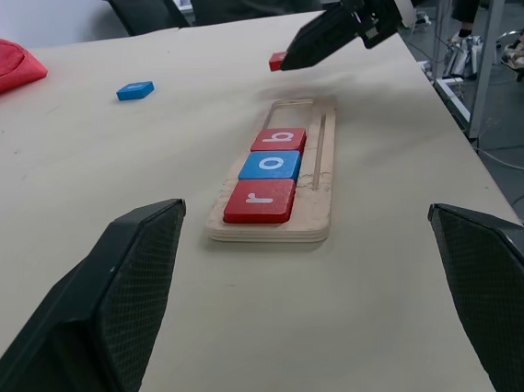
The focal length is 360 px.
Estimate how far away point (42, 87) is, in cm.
45.2
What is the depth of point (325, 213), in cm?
16.1
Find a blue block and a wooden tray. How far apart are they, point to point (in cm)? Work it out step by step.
Blue block: at (262, 164), depth ≈ 19.5 cm
Wooden tray: at (309, 222), depth ≈ 15.7 cm
Offset across the image ≈ 3.6 cm
Depth offset = 19.5 − 15.7 = 3.8 cm
Distance = √(offset across the image² + depth offset²) = √(3.6² + 3.8²) = 5.2 cm
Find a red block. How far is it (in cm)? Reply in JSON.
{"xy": [276, 58], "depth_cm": 33.1}
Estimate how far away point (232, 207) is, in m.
0.166
